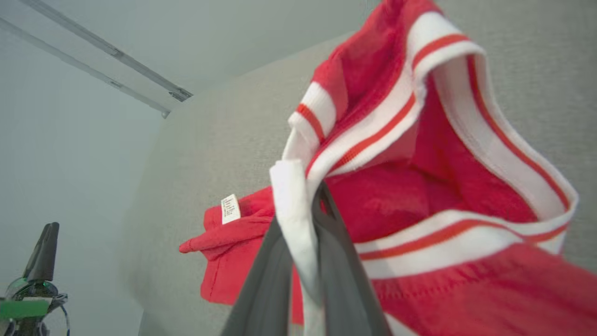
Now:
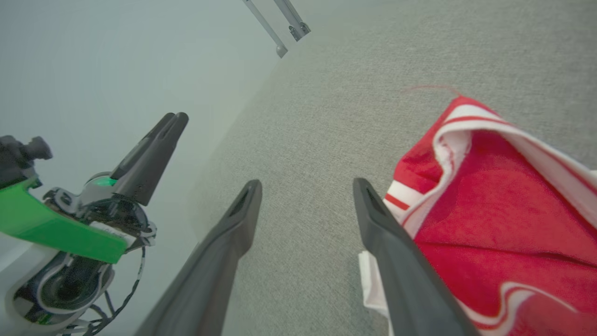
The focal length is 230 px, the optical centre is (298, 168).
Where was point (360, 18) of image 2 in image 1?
[193, 103]
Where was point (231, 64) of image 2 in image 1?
[121, 139]
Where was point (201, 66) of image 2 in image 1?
[92, 151]
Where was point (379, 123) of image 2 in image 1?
[194, 180]
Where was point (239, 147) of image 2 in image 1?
[132, 212]
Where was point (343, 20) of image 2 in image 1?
[186, 104]
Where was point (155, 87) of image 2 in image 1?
[52, 182]
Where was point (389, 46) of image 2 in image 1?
[201, 128]
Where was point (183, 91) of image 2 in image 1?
[80, 177]
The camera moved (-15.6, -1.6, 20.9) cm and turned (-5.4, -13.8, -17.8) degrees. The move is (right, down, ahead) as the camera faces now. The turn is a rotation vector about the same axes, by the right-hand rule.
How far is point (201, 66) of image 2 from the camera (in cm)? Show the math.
Same point in image 1: (92, 151)
Lens distortion: too large to triangulate
Depth: about 68.8 cm
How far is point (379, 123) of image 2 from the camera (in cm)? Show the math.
Same point in image 1: (194, 180)
Lens distortion: small
Corrected for the turn = (194, 180) rotated by (5.4, 13.8, 17.8) degrees = (259, 136)
Parallax in x = 259 - 379 = -120 px
Pixels from centre = 259 - 298 = -39 px
Depth = (focal length * move right - pixels from centre * move ahead) / parallax = (230 * (-15.6) - (-39) * 20.9) / (-120) = (-3588 - (-815.1)) / (-120) = -2772.9 / (-120) = 23.1 cm
